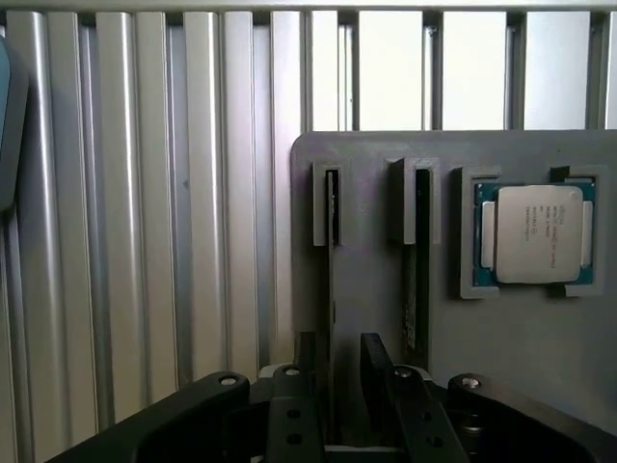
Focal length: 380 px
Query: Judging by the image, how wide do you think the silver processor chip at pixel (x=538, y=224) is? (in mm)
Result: Something like 37 millimetres.
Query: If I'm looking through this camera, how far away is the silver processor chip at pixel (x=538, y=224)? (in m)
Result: The silver processor chip at pixel (x=538, y=224) sits about 0.161 metres away.
